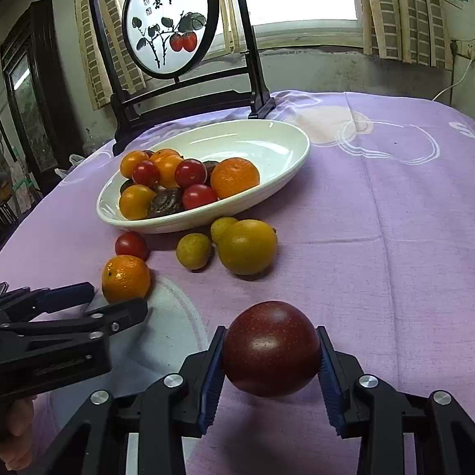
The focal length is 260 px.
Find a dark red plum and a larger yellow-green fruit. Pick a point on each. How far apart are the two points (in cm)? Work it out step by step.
Dark red plum: pixel (272, 348), depth ~ 9.0 cm
Larger yellow-green fruit: pixel (247, 246), depth ~ 16.0 cm
Gap across the image ~ 4.6 cm
Depth gap = 16.0 - 9.0 = 7.0 cm
Total distance = sqrt(gap across the image**2 + depth gap**2) = sqrt(4.6**2 + 7.0**2) = 8.4 cm
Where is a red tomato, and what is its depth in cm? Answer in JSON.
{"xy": [132, 245], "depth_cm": 19.2}
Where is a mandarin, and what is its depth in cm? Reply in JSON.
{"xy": [125, 278], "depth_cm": 16.0}
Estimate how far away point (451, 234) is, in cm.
17.2
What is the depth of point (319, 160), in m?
0.277
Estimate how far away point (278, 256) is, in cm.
18.9
